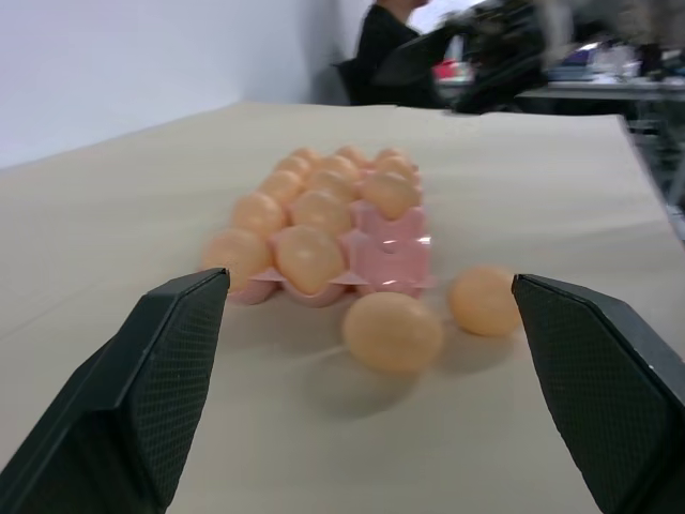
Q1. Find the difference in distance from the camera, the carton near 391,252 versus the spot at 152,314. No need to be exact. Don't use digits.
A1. Eight inches.

